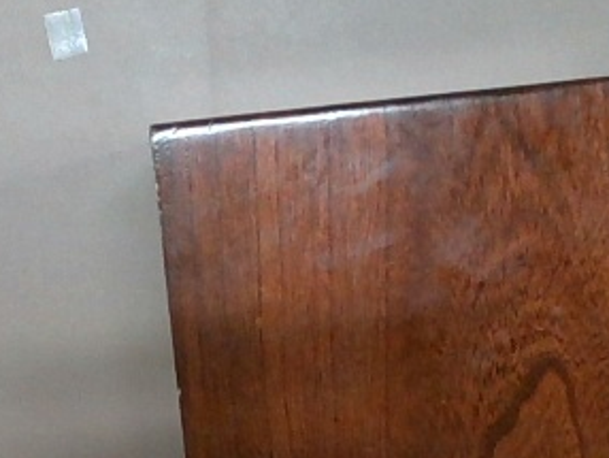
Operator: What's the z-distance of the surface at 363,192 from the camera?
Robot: Roughly 348mm
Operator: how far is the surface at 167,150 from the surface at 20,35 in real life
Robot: Roughly 243mm
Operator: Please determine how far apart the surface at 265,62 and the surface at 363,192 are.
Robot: Roughly 221mm
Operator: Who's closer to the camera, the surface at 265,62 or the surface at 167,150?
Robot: The surface at 167,150
